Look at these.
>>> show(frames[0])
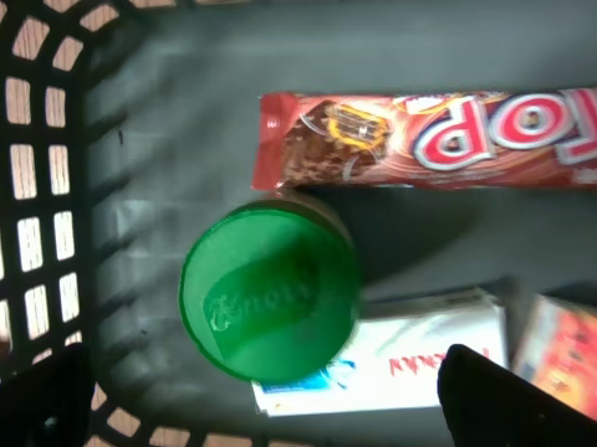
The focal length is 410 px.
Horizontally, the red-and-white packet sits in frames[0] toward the right.
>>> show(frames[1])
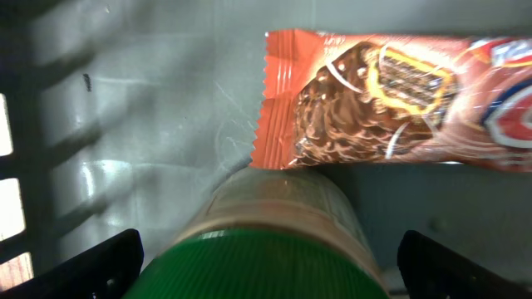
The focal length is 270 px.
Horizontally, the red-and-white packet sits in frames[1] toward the right.
